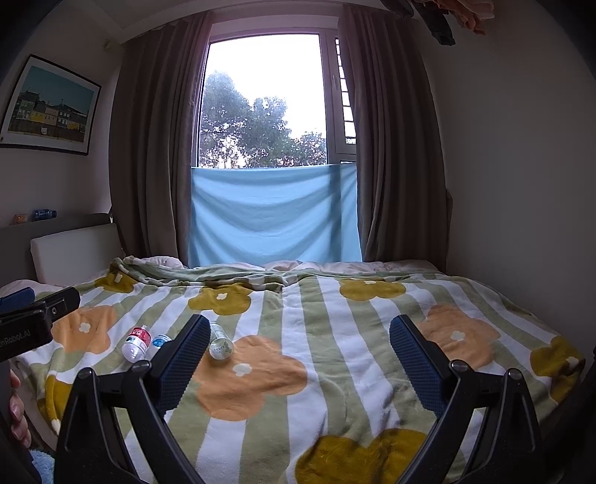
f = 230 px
am i right that the spot at pixel 434,262 is further from camera than the spot at pixel 135,297
Write 1 for yes and 0 for no.
Answer:
1
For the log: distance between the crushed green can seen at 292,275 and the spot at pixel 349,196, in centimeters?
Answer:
I can't answer that: there isn't a crushed green can in the photo.
How far does the spot at pixel 264,212 lie from the point of view of this shot, in centimeters?
Answer:
approx. 129.4 centimetres
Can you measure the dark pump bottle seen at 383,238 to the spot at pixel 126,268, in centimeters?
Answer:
I'd need a view that shows the dark pump bottle, and this one doesn't.
Find the red-label bottle. Give the pixel, then the depth in centimeters.
Answer:
136,343, 39.9 centimetres
